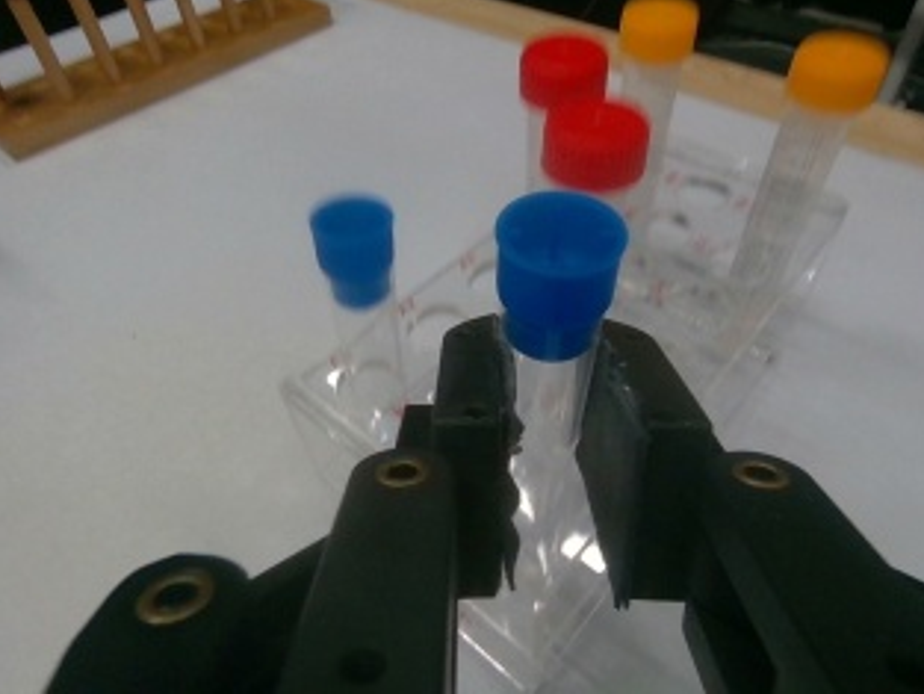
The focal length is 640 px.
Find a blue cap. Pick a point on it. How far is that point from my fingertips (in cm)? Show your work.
Where the fingertips would meet: at (530, 388), depth ~ 11.2 cm
Blue cap: at (562, 234), depth ~ 6.9 cm
Ahead = object depth - fingertip depth = 6.9 - 11.2 = -4.3 cm
Right of the fingertips ~ 0.0 cm
Down from the fingertips ~ -2.0 cm
Total distance = sqrt(ahead**2 + right**2 + down**2) = sqrt((-4.3)**2 + 0.0**2 + (-2.0)**2) = 4.7 cm
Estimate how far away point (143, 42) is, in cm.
43.6
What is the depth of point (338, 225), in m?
0.12
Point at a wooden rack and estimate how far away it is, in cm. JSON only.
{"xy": [30, 113], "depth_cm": 37.9}
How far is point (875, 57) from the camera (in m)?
0.15
